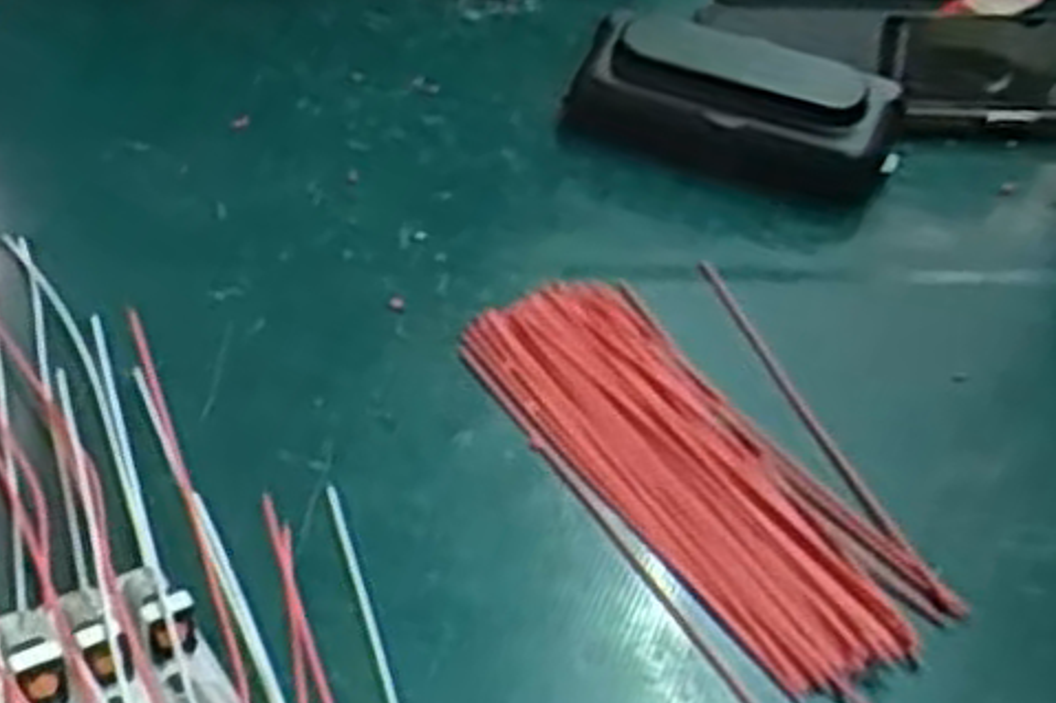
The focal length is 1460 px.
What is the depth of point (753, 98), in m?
0.474
